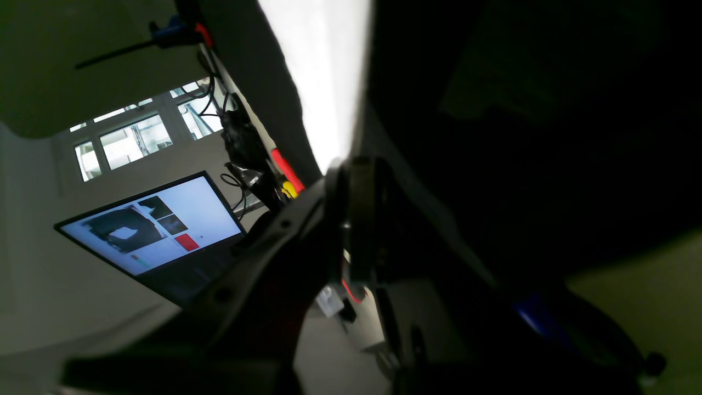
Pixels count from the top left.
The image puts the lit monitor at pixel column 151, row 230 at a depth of 94.5 cm.
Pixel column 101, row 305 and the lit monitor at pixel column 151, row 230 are 111.1 cm apart.
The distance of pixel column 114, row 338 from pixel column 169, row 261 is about 89.7 cm.
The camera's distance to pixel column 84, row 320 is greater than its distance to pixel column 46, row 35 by 101.6 cm.
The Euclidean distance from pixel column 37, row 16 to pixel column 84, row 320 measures 167.5 cm.
